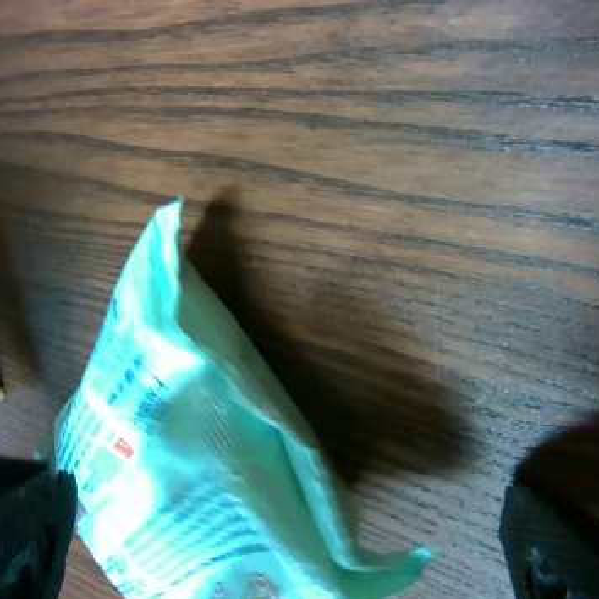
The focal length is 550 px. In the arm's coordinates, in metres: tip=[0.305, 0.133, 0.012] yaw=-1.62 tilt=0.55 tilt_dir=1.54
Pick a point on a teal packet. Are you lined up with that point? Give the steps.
Teal packet: pixel (215, 525)
Spot straight below the gripper: (349, 433)
Offset right in the picture ~ -0.016 m
Offset up in the picture ~ -0.014 m
Picture right, in the arm's axes = (cos(yaw), sin(yaw)) = (cos(-1.62), sin(-1.62)) = (-0.049, -0.999)
Picture up, in the arm's axes = (-sin(yaw), cos(yaw)) = (0.999, -0.049)
Move = offset right * picture right + offset up * picture up = -0.016 * (-0.049, -0.999) + (-0.014) * (0.999, -0.049) = (-0.013, 0.017) m
New position = tip + move = (0.305, 0.133) + (-0.013, 0.017) = (0.292, 0.150) m
Length of the move = sqrt((-0.013)**2 + 0.017**2) = 0.021 m
Lined up (within 0.02 m)? 0.021 >= 0.02, so no
